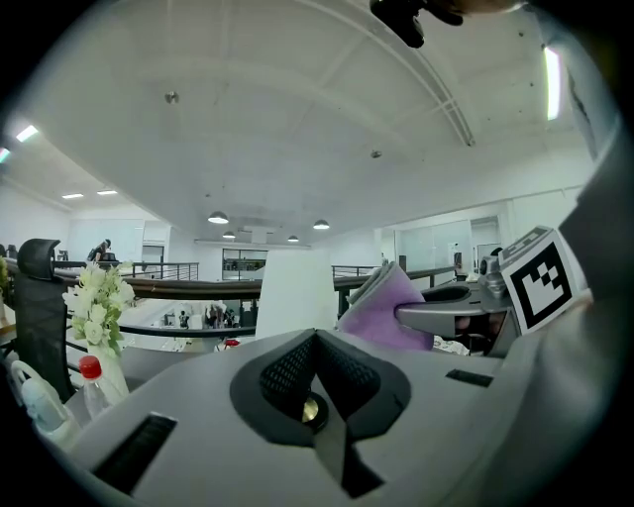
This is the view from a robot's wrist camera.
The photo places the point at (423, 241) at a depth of 4.33 metres.
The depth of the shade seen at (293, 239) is 6.76 metres.
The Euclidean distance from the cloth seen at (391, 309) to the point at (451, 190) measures 3.51 metres.
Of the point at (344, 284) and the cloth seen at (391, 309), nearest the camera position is the cloth seen at (391, 309).
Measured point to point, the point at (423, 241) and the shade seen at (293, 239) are 5.21 metres apart.
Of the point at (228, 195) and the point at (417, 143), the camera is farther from the point at (228, 195).
